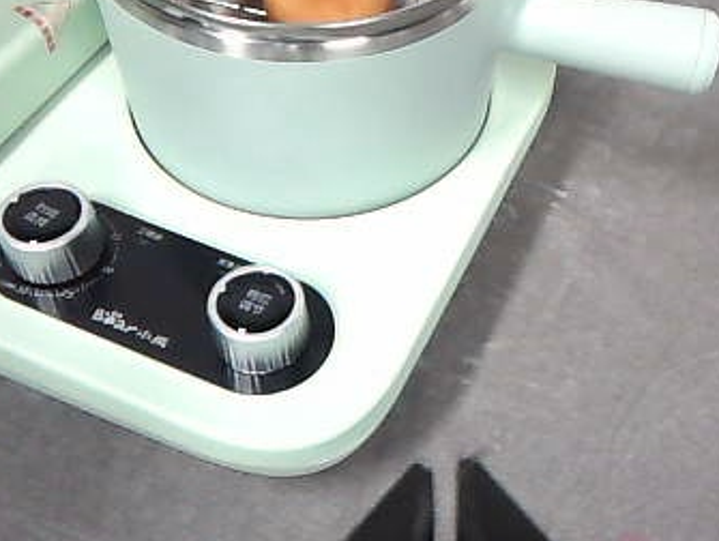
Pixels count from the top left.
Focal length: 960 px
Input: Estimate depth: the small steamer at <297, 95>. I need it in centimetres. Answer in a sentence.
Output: Seen from the camera, the small steamer at <297, 95> lies at a depth of 32.3 centimetres.
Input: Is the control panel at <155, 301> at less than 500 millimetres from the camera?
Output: Yes
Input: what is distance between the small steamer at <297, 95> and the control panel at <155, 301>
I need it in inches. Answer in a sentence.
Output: From the small steamer at <297, 95> to the control panel at <155, 301> it is 3.6 inches.
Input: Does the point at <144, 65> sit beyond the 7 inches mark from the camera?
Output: Yes
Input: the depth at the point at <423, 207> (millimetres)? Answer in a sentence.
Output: Looking through the camera, the point at <423, 207> is about 379 millimetres away.
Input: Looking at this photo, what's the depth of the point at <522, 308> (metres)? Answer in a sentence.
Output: Relative to the camera, the point at <522, 308> sits at a depth of 0.415 metres.
